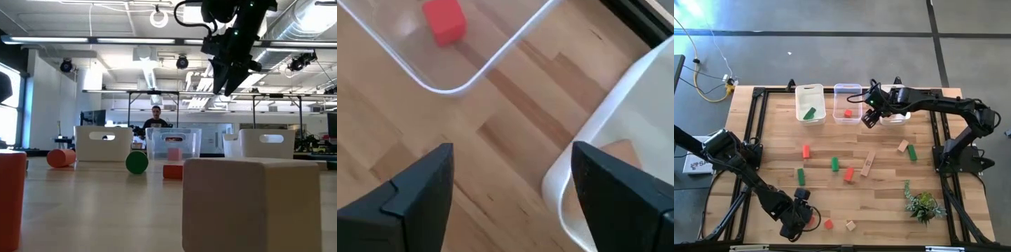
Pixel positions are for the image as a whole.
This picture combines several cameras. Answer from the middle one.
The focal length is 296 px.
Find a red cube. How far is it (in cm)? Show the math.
Position in the image: (442, 17)
Edge pixels: (430, 26), (463, 12)
Apparent span = √((463 - 430)² + (26 - 12)²) = 36 px
Real span ≈ 3.1 cm
Distance from the camera = focal length × real span / apparent span = 296 × 3.1 / 36 = 25.5 cm
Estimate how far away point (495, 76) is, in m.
0.284
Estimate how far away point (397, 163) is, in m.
0.265
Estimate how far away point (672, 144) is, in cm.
28.3
